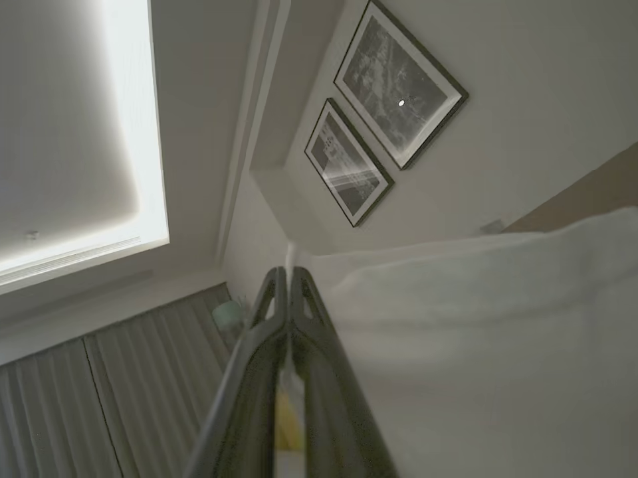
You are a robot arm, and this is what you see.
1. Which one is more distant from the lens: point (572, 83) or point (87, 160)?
point (87, 160)
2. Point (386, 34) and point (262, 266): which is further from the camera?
point (262, 266)
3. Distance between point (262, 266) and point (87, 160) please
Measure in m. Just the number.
1.39
